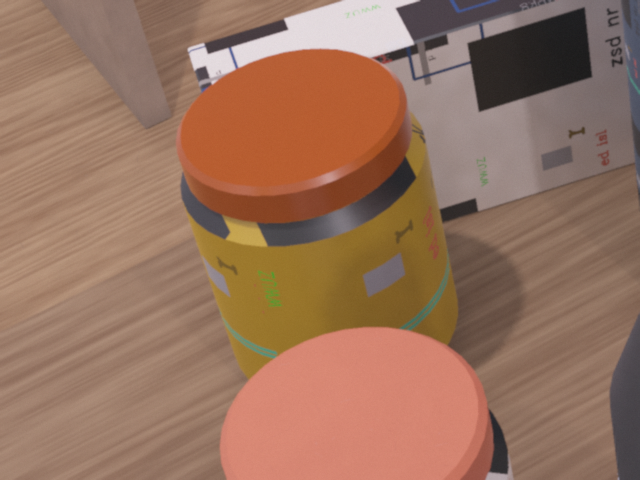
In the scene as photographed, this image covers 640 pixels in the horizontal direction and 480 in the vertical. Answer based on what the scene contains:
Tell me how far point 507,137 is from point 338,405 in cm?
21.9

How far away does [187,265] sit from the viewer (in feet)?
1.991

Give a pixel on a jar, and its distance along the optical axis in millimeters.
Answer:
(314,204), 473 millimeters

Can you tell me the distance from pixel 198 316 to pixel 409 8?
0.139m

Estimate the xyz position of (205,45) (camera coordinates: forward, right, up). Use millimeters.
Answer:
(566, -42, 71)

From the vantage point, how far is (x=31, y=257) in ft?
5.840

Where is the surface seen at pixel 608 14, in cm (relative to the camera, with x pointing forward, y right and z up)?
(55.2, 10.3, 8.1)

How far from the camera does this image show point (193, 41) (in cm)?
205.6

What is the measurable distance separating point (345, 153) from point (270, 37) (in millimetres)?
102

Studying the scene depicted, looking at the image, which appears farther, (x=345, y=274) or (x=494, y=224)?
(x=494, y=224)

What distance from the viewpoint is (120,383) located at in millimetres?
565

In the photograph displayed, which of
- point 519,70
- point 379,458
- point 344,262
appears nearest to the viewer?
point 379,458

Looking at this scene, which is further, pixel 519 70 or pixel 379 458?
pixel 519 70

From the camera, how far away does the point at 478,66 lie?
0.553 metres

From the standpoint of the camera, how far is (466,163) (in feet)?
1.900

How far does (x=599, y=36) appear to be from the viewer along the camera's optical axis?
557 mm

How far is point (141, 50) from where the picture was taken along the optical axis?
185.8 centimetres

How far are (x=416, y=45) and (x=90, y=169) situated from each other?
4.529ft
